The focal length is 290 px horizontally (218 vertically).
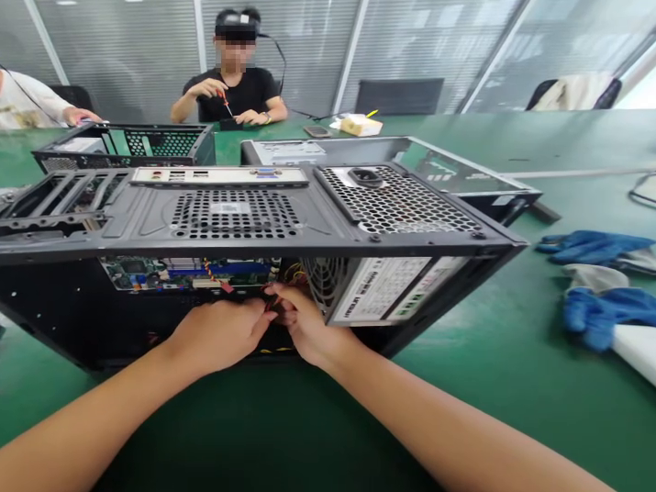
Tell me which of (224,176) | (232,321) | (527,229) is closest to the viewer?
(224,176)

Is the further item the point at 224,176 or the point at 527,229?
the point at 527,229

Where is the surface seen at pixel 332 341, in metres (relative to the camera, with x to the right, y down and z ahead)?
(0.002, 0.127, 0.309)

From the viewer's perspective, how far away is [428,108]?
1.983 m

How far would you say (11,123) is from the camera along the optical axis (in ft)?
3.396

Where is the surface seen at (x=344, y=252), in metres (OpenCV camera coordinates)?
(0.008, 0.006, 0.189)

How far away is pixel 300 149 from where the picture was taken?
0.656 metres

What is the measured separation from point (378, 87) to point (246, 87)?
2.596 ft

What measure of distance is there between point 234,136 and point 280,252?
119.7 centimetres

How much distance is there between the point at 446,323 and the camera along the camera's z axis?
1.621 ft

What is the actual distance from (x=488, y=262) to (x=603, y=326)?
1.277 ft

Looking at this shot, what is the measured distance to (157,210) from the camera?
0.587 ft

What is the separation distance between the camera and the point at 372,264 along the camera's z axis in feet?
0.706

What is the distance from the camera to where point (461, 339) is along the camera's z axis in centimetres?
47.3

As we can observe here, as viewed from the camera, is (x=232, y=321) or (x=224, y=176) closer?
(x=224, y=176)

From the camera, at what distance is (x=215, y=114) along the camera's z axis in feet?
4.445

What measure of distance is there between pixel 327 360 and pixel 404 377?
0.219ft

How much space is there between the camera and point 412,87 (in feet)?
6.153

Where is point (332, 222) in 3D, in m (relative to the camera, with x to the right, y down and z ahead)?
(0.001, -0.021, 0.208)

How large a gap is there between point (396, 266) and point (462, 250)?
38mm

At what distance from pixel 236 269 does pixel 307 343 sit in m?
0.149

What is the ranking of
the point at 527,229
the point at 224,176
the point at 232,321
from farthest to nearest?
the point at 527,229 > the point at 232,321 > the point at 224,176

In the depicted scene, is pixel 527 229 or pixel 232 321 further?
pixel 527 229
